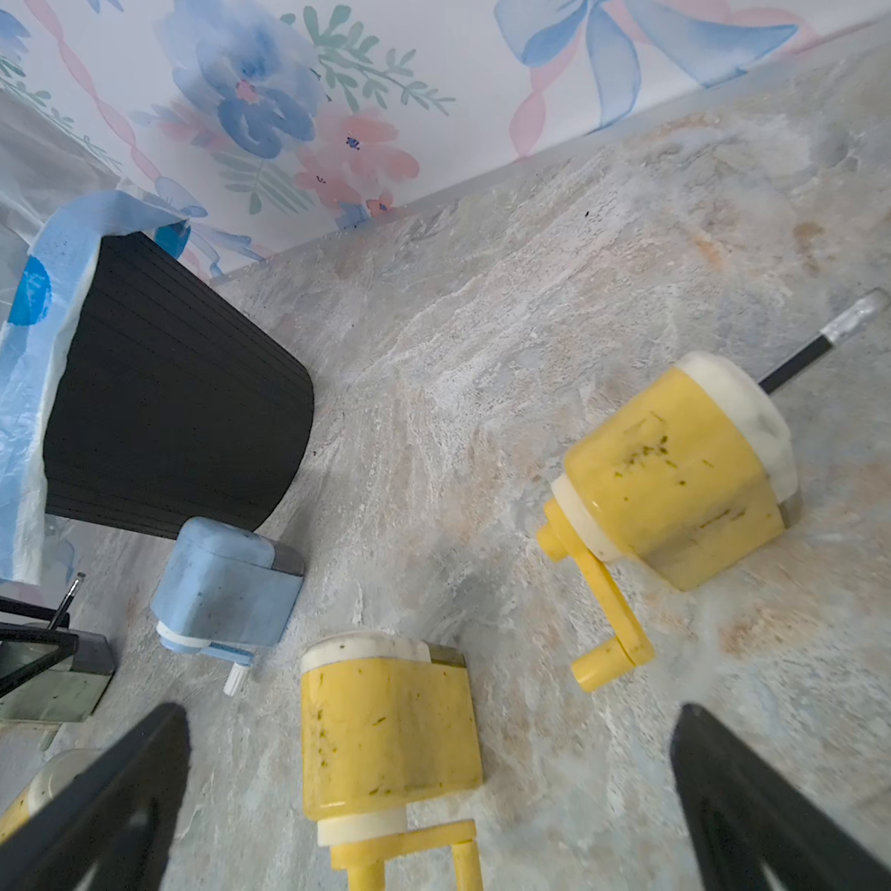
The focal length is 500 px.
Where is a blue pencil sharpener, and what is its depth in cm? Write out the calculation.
Location: (229, 586)
Opposite edges: (159, 581), (284, 630)
Size in the image = sqrt((284 - 159)^2 + (630 - 581)^2) = 134 px
True size: about 8.6 cm
Depth = focal length * true size / size in the image = 500 * 8.6 / 134 = 32.1 cm
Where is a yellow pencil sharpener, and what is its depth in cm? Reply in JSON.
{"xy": [387, 710], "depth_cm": 20.3}
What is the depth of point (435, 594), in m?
0.294
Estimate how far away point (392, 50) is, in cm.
37.9
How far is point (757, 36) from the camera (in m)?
0.301
